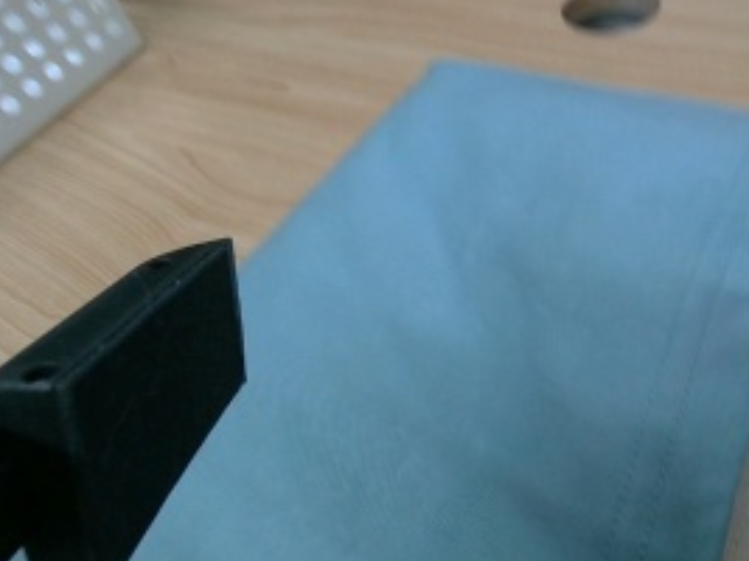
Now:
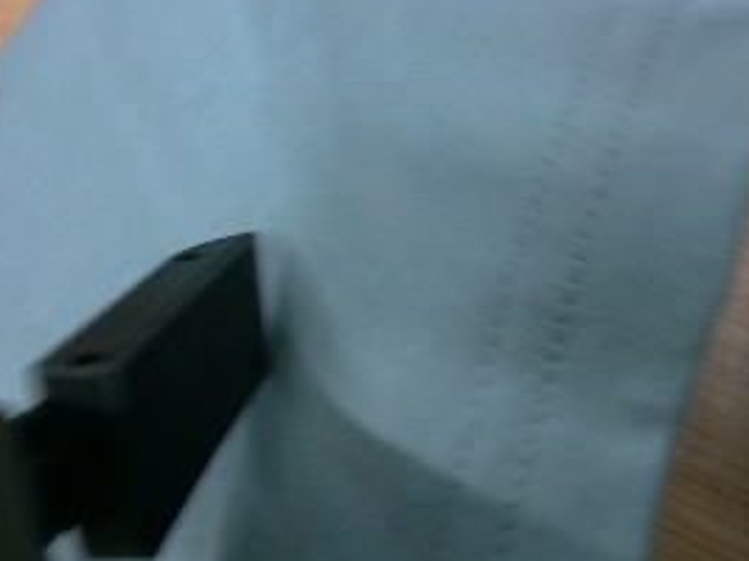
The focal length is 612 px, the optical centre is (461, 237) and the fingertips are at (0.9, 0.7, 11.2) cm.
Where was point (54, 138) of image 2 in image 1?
[312, 314]
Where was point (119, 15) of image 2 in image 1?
[352, 236]
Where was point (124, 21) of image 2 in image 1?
[356, 241]
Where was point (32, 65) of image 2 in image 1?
[292, 264]
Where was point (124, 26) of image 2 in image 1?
[356, 244]
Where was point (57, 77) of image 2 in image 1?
[311, 273]
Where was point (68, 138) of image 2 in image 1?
[322, 315]
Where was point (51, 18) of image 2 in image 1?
[302, 233]
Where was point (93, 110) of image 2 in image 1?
[338, 298]
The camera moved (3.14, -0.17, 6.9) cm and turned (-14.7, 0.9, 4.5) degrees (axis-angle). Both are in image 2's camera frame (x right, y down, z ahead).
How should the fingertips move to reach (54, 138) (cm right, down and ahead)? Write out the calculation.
In image 1: (312, 314)
Lens distortion: small
Corrected for the turn = (312, 314) rotated by (14.7, -0.9, -4.5) degrees = (302, 168)
Parallax in x = 302 - 54 = 248 px
Pixels from centre = 302 - 461 = -159 px
Depth = (focal length * move right - pixels from centre * move ahead) / parallax = (612 * 3.14 - (-159) * 6.9) / 248 = (1921.68 - (-1097.1)) / 248 = 3018.78 / 248 = 12.2 cm
Right of the camera = (x - centre x) * depth / focal length = (54 - 461) * 12.2 / 612 = -8.1 cm
Down from the camera = (y - centre y) * depth / focal length = (138 - 237) * 12.2 / 612 = -2.0 cm
From the fingertips = (right, down, depth) - fingertips = (-8.1, -2.0, 12.2) - (0.9, 0.7, 11.2) = (-9.0, -2.7, 1.0) cm
Between the fingers? no
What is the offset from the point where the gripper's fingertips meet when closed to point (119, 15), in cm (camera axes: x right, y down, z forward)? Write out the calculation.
In image 1: (352, 236)
Lens distortion: small
Corrected for the turn = (352, 236) rotated by (14.7, -0.9, -4.5) degrees = (332, 85)
Parallax in x = 332 - 119 = 213 px
Pixels from centre = 332 - 461 = -129 px
Depth = (focal length * move right - pixels from centre * move ahead) / parallax = (612 * 3.14 - (-129) * 6.9) / 213 = (1921.68 - (-890.1)) / 213 = 2811.78 / 213 = 13.2 cm
Right of the camera = (x - centre x) * depth / focal length = (119 - 461) * 13.2 / 612 = -7.4 cm
Down from the camera = (y - centre y) * depth / focal length = (15 - 237) * 13.2 / 612 = -4.8 cm
From the fingertips = (right, down, depth) - fingertips = (-7.4, -4.8, 13.2) - (0.9, 0.7, 11.2) = (-8.3, -5.5, 2.0) cm
Between the fingers? no
